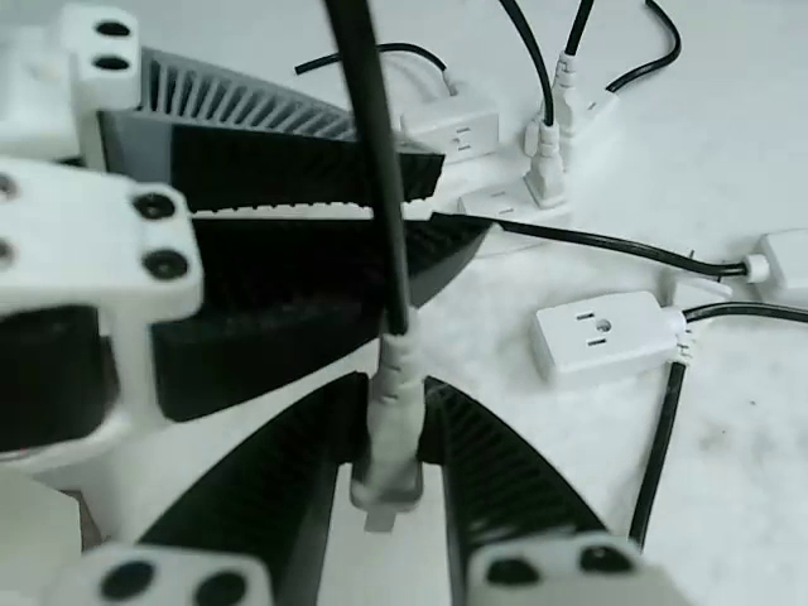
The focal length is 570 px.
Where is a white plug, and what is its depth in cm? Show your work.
Location: (610, 337)
Edge pixels: (534, 354), (684, 321)
Size in pixels = sqrt((684 - 534)^2 + (354 - 321)^2) = 154 px
Actual size ≈ 5.9 cm
Depth = focal length * actual size / size in pixels = 570 * 5.9 / 154 = 21.8 cm
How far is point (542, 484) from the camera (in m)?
0.10
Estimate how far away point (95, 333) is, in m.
0.08
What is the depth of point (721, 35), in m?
0.36
